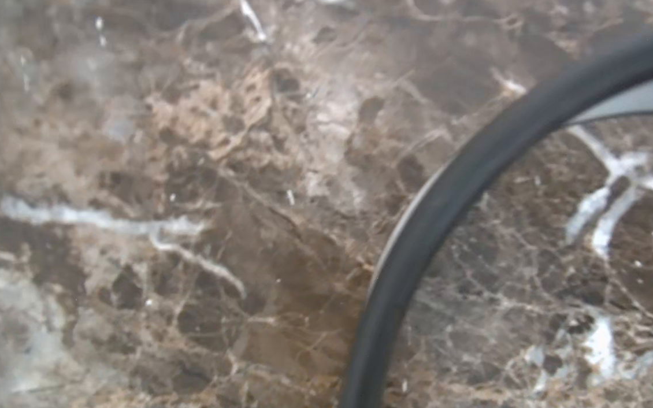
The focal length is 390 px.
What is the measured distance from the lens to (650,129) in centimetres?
11.2

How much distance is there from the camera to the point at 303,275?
0.101m

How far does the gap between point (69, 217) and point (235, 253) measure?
4.1cm

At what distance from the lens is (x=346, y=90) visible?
10.8 cm

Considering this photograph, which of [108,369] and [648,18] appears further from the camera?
[648,18]

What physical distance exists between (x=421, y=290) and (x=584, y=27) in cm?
8.8

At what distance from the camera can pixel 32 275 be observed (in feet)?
0.320

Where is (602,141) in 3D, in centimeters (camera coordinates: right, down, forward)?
(8.1, -1.7, 11.1)

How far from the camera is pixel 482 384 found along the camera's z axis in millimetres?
99

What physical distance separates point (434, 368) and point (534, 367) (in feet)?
0.094

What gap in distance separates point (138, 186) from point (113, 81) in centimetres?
2.6

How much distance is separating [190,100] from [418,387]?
0.092 meters

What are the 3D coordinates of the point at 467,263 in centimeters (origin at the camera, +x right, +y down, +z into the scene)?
(3.9, 1.6, 10.4)

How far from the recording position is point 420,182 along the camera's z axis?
10.6 centimetres

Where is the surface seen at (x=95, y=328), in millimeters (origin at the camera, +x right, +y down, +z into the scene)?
(-56, 29, 96)

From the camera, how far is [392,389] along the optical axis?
0.319 ft

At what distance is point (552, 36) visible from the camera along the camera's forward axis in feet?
0.373

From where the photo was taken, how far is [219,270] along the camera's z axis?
0.100 m

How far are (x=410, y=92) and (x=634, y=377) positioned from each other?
9.9cm
